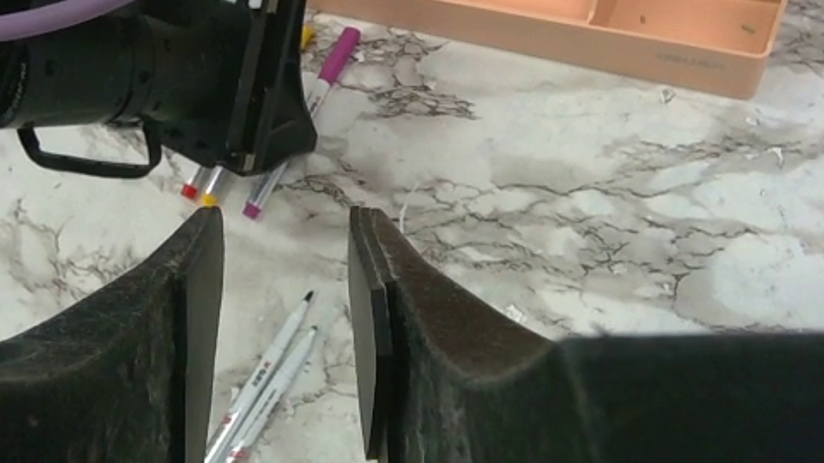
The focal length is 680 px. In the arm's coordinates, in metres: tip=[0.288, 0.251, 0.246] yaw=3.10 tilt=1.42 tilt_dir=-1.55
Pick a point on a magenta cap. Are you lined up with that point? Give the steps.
Magenta cap: pixel (339, 57)
Going straight down, the gripper lands at: (469, 390)
Offset right in the picture ~ -0.056 m
Offset up in the picture ~ 0.209 m
Picture right, in the arm's axes = (cos(yaw), sin(yaw)) = (cos(3.10), sin(3.10)) = (-0.999, 0.042)
Picture up, in the arm's axes = (-sin(yaw), cos(yaw)) = (-0.042, -0.999)
Move = offset right * picture right + offset up * picture up = -0.056 * (-0.999, 0.042) + 0.209 * (-0.042, -0.999) = (0.047, -0.211) m
Target = tip + move = (0.288, 0.251) + (0.047, -0.211) = (0.335, 0.040) m
Distance to move = sqrt(0.047**2 + (-0.211)**2) = 0.216 m
Lined up (within 0.02 m)? 0.216 >= 0.02, so no
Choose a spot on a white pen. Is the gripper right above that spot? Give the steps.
White pen: pixel (258, 381)
Going straight down, the gripper lands at: (469, 390)
Offset right in the picture ~ -0.114 m
Offset up in the picture ~ 0.012 m
Picture right, in the arm's axes = (cos(yaw), sin(yaw)) = (cos(3.10), sin(3.10)) = (-0.999, 0.042)
Picture up, in the arm's axes = (-sin(yaw), cos(yaw)) = (-0.042, -0.999)
Move = offset right * picture right + offset up * picture up = -0.114 * (-0.999, 0.042) + 0.012 * (-0.042, -0.999) = (0.113, -0.017) m
Target = tip + move = (0.288, 0.251) + (0.113, -0.017) = (0.401, 0.234) m
Distance to move = sqrt(0.113**2 + (-0.017)**2) = 0.114 m
Lined up (within 0.02 m)? 0.114 >= 0.02, so no
